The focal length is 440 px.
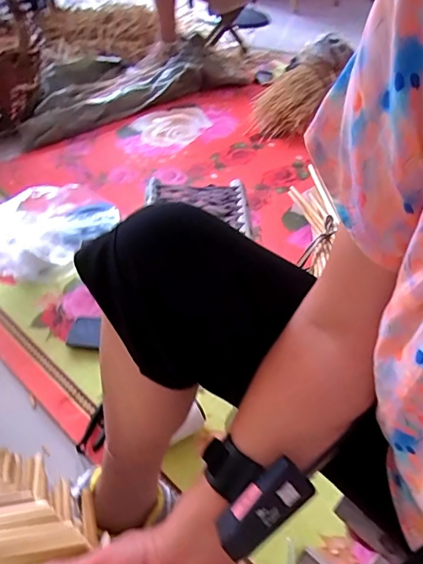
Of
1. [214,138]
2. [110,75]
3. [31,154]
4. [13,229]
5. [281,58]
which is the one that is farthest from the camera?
[281,58]

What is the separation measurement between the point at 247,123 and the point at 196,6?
1.220 m

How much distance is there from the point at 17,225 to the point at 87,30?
1.267 m

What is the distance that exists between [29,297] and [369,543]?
2.539 ft

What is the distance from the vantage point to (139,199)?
127.4cm

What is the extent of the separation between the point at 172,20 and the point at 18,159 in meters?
1.413

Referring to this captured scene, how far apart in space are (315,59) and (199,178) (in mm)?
795

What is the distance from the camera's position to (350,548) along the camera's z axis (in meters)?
0.618

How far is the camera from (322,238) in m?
0.974

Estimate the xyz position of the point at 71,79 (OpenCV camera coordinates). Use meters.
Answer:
(-0.496, -0.716, 1.573)

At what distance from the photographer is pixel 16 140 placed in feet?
4.446

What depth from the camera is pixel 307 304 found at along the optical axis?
351 millimetres

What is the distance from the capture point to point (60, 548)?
0.390m

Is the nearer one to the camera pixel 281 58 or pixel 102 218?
pixel 102 218

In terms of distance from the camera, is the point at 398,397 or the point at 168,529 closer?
the point at 398,397

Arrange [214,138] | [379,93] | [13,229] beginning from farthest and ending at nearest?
[214,138]
[13,229]
[379,93]

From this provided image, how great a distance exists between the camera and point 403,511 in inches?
13.79

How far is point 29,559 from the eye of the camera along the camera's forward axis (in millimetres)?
382

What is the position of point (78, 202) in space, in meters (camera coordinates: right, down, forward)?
(-0.339, -0.202, 1.133)

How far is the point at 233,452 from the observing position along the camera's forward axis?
1.138 feet

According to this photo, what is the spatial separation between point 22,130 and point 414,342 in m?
1.352

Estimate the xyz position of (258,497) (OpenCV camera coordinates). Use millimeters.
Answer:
(32, 147, 303)
